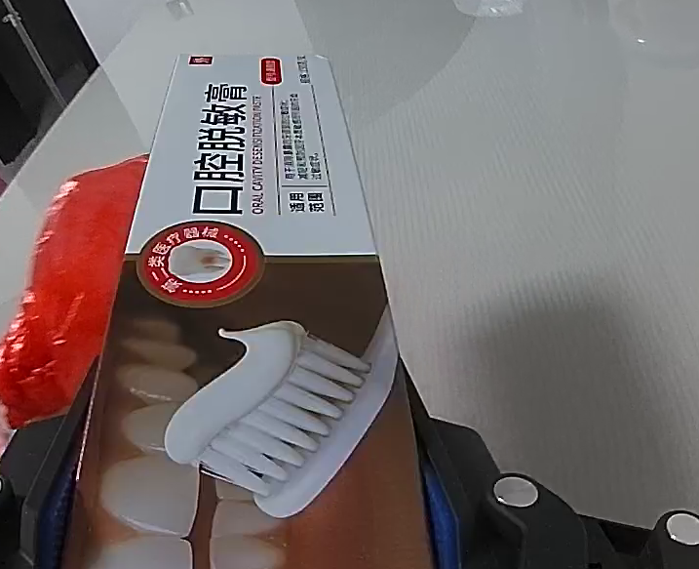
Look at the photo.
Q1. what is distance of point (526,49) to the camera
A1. 40 centimeters from the camera.

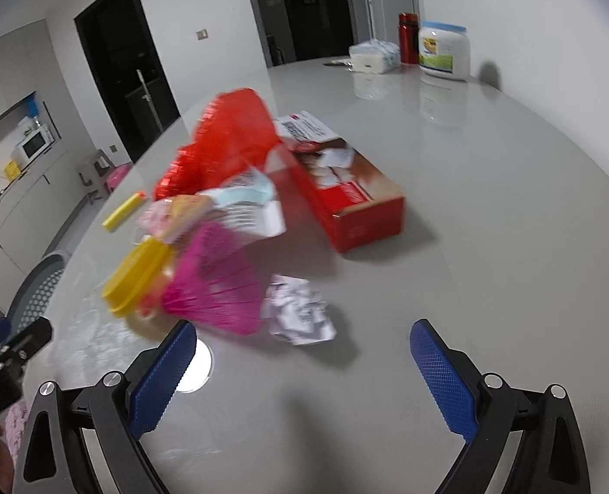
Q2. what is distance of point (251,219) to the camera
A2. 17 centimeters from the camera.

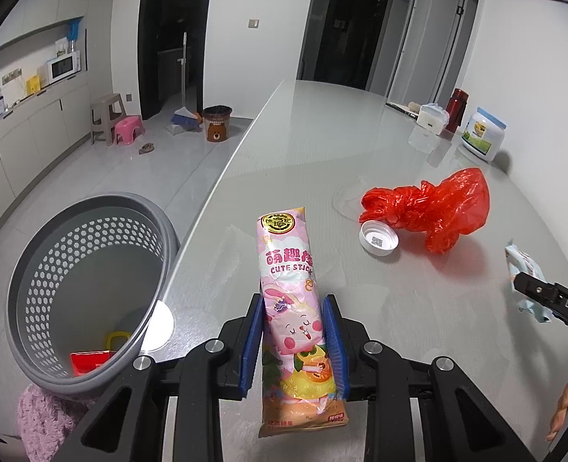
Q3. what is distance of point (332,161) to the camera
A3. 35 centimeters from the camera.

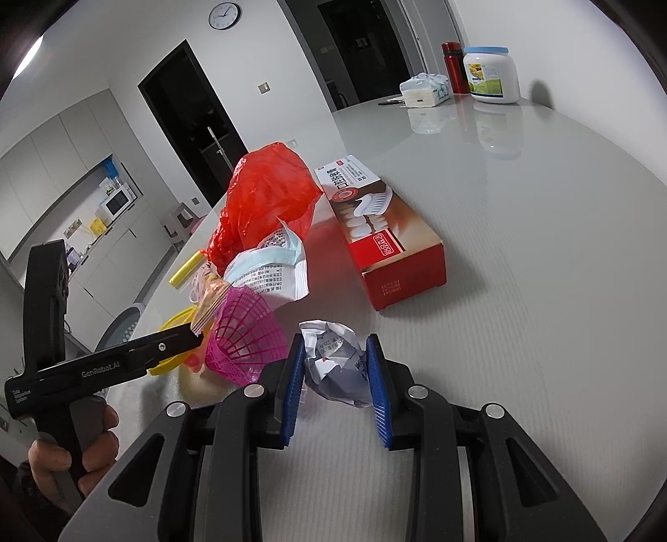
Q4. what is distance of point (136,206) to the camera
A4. 211 centimeters from the camera.

